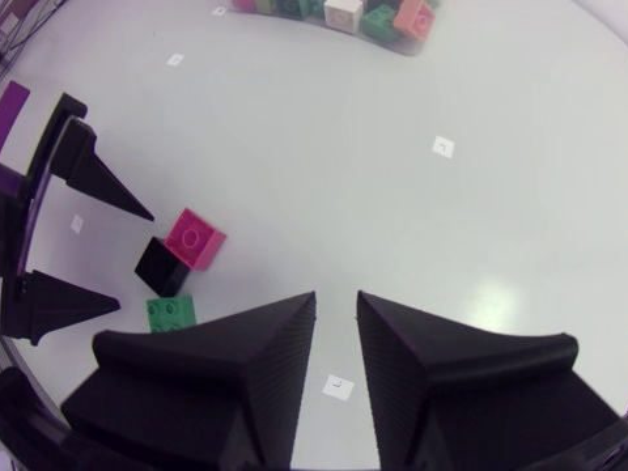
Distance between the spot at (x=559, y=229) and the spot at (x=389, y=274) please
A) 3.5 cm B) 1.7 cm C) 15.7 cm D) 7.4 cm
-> C
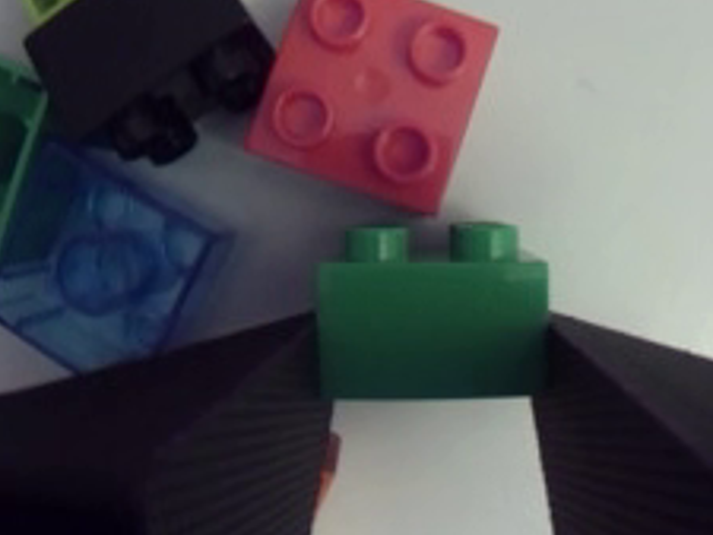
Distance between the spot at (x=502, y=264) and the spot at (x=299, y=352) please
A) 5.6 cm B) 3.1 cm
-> B
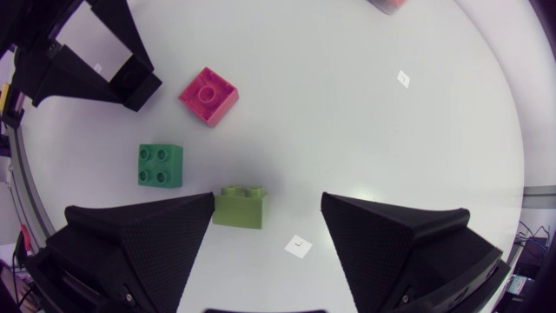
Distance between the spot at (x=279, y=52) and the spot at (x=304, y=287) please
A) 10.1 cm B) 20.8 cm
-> B
